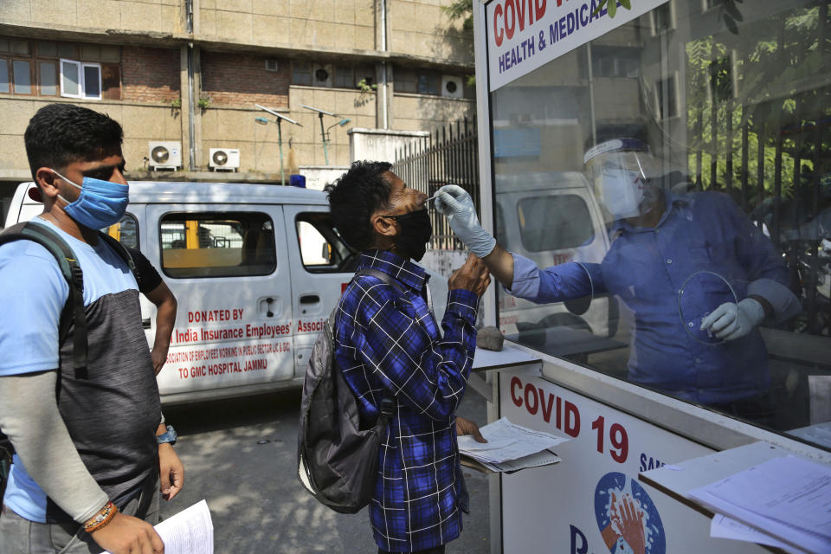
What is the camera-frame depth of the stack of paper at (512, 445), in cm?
183.1
